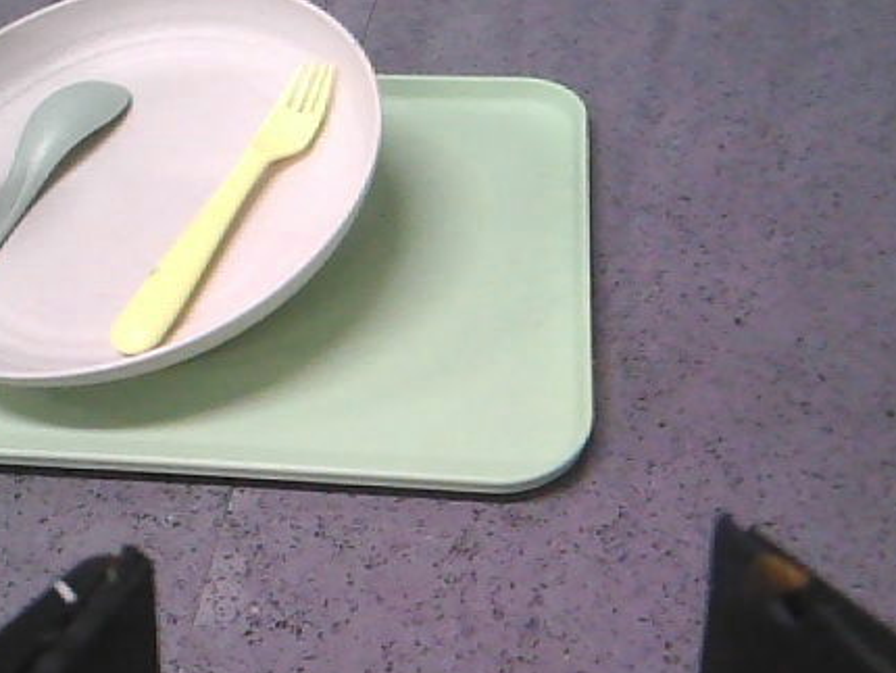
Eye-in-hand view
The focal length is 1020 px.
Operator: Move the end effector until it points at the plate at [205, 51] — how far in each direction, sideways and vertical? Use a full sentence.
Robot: The planar move that aligns the end effector with the plate at [205, 51] is 106 millimetres left and 26 millimetres up.
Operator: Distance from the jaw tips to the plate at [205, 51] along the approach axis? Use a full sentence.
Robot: The approach depth from the fingertips to the plate at [205, 51] is about 434 millimetres.
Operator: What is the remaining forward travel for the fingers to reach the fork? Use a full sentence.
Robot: The fingertips would draw level with the fork after a forward move of 388 millimetres.
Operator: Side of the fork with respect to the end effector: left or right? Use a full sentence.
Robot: For alignment with the fork, the direction of travel is left.
